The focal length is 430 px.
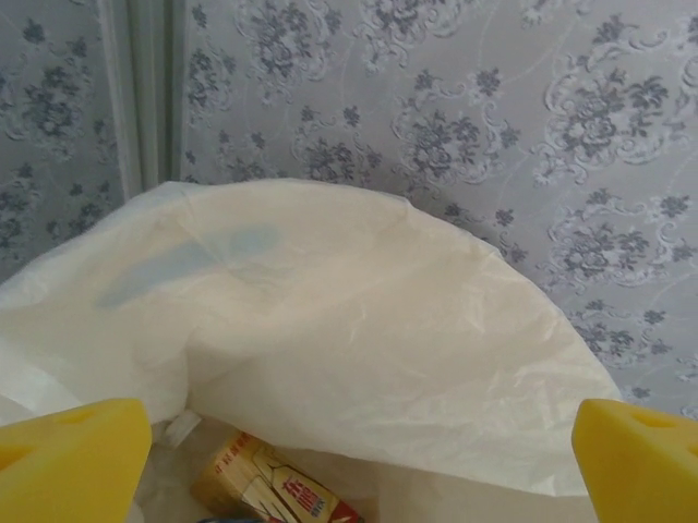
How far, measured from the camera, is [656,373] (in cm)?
30.3

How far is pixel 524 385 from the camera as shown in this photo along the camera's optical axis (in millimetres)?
209

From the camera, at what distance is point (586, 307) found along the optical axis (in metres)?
0.290

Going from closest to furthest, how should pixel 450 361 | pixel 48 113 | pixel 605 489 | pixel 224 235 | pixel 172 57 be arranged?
pixel 605 489
pixel 224 235
pixel 450 361
pixel 48 113
pixel 172 57

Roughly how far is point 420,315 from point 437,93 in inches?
4.81

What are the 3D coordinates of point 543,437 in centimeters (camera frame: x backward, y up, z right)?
(-20.2, -8.4, 9.0)

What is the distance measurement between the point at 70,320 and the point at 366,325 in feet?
0.468

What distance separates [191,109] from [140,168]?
2.91 inches

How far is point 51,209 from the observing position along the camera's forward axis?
1.013 feet

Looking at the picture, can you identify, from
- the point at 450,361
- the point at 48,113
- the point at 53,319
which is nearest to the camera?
the point at 53,319

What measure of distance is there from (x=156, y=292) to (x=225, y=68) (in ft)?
0.578

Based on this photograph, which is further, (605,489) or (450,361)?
(450,361)

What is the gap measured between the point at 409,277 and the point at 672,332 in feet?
0.611

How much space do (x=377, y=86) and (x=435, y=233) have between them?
99 millimetres

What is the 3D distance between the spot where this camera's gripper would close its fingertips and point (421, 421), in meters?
0.155

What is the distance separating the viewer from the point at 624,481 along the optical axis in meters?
0.077

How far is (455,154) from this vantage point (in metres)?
0.255

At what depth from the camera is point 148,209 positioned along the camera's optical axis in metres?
0.159

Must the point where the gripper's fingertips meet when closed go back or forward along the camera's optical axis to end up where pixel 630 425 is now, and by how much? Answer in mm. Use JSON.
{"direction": "back", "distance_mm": 17}

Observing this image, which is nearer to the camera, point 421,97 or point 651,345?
point 421,97

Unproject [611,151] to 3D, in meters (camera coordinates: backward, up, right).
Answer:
(-0.215, 0.056, 0.130)

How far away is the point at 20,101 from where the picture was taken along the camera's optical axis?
0.781 feet

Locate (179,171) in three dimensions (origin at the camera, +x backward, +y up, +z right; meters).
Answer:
(-0.383, 0.081, -0.157)

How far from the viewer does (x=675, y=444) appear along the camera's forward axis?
6.9 cm

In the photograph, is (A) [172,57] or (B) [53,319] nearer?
(B) [53,319]

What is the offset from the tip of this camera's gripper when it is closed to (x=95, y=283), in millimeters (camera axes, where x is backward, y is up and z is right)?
(-60, 27, -94)

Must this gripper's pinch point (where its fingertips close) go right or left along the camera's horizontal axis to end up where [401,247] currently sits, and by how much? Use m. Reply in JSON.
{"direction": "right", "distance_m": 0.023}
